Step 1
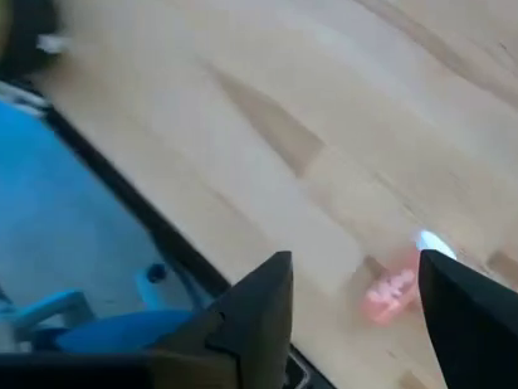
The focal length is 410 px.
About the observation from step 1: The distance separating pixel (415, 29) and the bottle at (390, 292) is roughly 16.4 cm.
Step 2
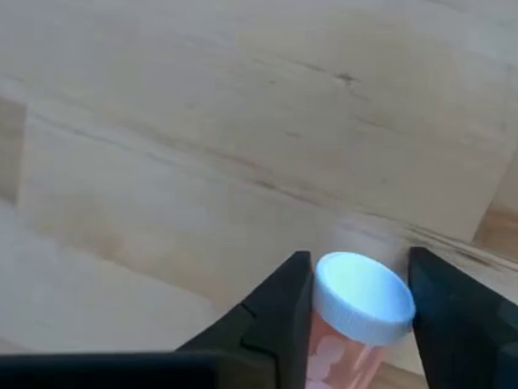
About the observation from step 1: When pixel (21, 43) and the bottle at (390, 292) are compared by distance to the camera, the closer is the bottle at (390, 292).
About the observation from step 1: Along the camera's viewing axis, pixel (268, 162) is 29.6 cm out.
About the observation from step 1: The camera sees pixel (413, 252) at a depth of 24.8 cm.
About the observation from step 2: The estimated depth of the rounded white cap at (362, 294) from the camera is 9.1 cm.
